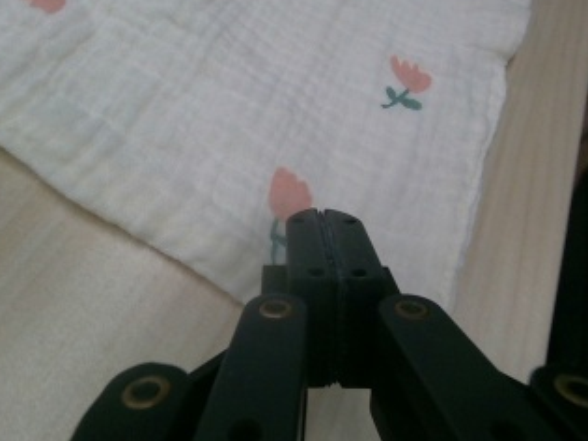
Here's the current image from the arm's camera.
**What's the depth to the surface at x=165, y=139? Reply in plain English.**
Its depth is about 11.9 cm.

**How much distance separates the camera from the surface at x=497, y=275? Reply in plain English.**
Depth: 13.3 cm.

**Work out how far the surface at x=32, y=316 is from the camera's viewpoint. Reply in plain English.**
Maybe 9.4 cm.

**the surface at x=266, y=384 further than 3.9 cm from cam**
yes

